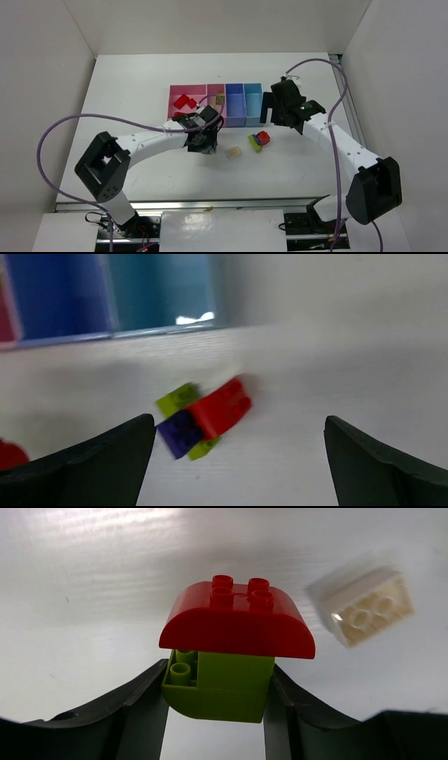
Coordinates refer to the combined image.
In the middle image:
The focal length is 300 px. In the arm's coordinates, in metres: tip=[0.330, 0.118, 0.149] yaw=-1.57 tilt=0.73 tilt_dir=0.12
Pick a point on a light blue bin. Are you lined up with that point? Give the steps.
Light blue bin: at (155, 268)
Going straight down, the gripper lands at: (259, 382)
Gap right in the picture ≈ -0.094 m
Gap up in the picture ≈ 0.104 m
Picture right, in the arm's axes = (cos(yaw), sin(yaw)) = (cos(-1.57), sin(-1.57)) = (0.001, -1.000)
Picture up, in the arm's axes = (-sin(yaw), cos(yaw)) = (1.000, 0.001)
Move = gap right × picture right + gap up × picture up = -0.094 × (0.001, -1.000) + 0.104 × (1.000, 0.001) = (0.104, 0.094) m
New position = tip + move = (0.330, 0.118) + (0.104, 0.094) = (0.434, 0.212) m
Length of the move = √(0.104² + 0.094²) = 0.140 m
Lined up (within 0.02 m)? 0.140 ≥ 0.02, so no
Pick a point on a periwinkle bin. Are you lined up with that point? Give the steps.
Periwinkle bin: at (45, 271)
Going straight down, the gripper lands at: (259, 382)
Gap right in the picture ≈ -0.176 m
Gap up in the picture ≈ 0.097 m
Picture right, in the arm's axes = (cos(yaw), sin(yaw)) = (cos(-1.57), sin(-1.57)) = (0.001, -1.000)
Picture up, in the arm's axes = (-sin(yaw), cos(yaw)) = (1.000, 0.001)
Move = gap right × picture right + gap up × picture up = -0.176 × (0.001, -1.000) + 0.097 × (1.000, 0.001) = (0.097, 0.176) m
New position = tip + move = (0.330, 0.118) + (0.097, 0.176) = (0.427, 0.294) m
Length of the move = √(0.097² + 0.176²) = 0.201 m
Lined up (within 0.02 m)? 0.201 ≥ 0.02, so no
